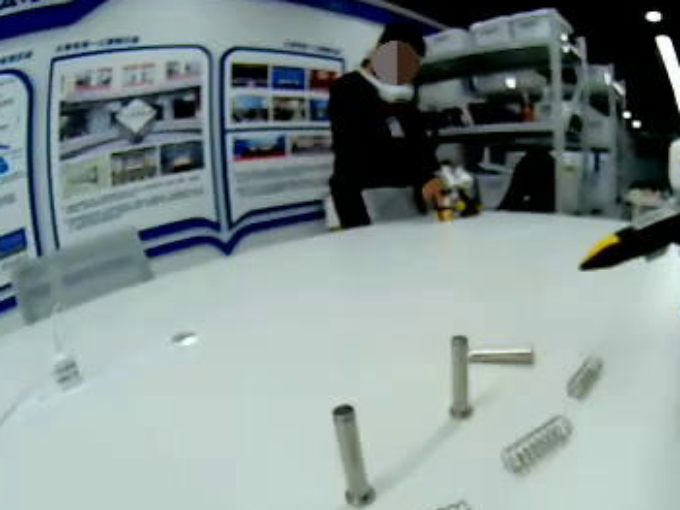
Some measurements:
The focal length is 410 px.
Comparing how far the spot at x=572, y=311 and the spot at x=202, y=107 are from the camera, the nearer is the spot at x=572, y=311.
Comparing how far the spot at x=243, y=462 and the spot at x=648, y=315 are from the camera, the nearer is the spot at x=243, y=462.
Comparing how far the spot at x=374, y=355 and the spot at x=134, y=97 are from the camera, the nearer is the spot at x=374, y=355.
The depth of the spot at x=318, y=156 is 287.4 centimetres.
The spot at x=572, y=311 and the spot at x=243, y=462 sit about 41.3 centimetres from each other.
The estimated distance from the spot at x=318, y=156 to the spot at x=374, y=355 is 261.8 centimetres.
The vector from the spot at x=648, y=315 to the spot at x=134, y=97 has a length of 240.4 centimetres.
